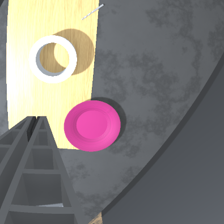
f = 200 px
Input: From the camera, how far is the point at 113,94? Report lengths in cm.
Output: approximately 50.5 cm
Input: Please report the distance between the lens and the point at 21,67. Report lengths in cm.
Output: approximately 43.7 cm
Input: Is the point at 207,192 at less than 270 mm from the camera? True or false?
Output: false
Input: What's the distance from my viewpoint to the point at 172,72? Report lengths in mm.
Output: approximately 512 mm
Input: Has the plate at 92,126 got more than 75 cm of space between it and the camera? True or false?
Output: false
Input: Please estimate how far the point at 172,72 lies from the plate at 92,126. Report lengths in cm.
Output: approximately 26.3 cm
